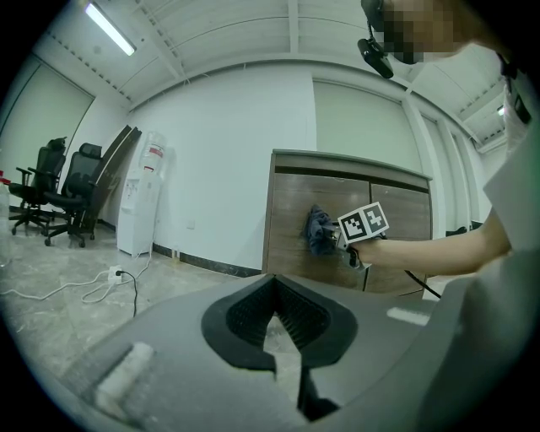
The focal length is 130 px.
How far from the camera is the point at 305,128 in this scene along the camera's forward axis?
1.02 m

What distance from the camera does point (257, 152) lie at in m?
1.03

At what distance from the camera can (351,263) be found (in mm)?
278

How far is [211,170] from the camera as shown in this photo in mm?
1065

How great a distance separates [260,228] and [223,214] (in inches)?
13.05

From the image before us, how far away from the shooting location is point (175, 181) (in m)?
1.10

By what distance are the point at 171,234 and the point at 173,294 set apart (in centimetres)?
71.1

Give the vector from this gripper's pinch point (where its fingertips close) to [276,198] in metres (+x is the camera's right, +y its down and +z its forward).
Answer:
(0.010, -0.101, 0.320)

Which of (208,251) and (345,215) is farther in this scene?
(208,251)

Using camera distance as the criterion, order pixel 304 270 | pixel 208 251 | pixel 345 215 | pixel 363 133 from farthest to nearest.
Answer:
pixel 363 133 → pixel 208 251 → pixel 304 270 → pixel 345 215

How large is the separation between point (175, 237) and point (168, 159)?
0.90 metres

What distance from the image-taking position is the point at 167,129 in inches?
47.82

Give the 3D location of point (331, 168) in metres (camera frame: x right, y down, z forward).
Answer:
(0.217, -0.160, 0.420)

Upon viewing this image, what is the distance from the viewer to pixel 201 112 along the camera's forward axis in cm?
117.1

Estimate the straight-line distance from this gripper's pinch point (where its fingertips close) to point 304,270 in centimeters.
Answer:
33.9

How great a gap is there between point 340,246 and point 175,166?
157.1 cm

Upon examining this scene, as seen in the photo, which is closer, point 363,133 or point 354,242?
point 354,242

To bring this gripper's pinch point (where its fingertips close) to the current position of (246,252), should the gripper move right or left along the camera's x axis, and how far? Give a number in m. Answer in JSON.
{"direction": "left", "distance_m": 0.198}

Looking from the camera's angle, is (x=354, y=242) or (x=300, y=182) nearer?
(x=354, y=242)

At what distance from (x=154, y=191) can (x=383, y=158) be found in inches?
95.75

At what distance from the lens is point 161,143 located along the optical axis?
3.287 feet

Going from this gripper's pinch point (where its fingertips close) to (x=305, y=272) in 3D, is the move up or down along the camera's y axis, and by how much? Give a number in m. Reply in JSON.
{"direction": "down", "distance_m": 0.148}

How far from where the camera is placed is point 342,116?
3.761 ft

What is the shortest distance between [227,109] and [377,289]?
1859 millimetres

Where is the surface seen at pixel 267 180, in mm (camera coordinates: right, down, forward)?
(-33, -254, 1000)

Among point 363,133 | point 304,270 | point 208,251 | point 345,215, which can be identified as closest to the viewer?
point 345,215

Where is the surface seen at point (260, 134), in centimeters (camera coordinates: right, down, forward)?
(-9.9, -71.3, 105.1)
